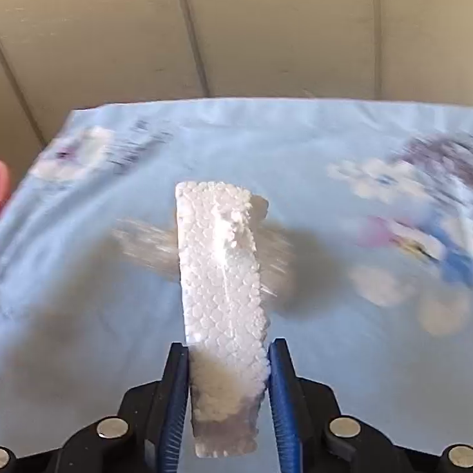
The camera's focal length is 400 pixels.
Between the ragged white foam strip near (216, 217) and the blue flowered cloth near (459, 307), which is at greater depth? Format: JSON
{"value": "blue flowered cloth"}

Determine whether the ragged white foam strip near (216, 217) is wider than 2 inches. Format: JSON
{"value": false}

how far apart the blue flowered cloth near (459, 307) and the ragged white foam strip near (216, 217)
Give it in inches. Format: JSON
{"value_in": 6.0}

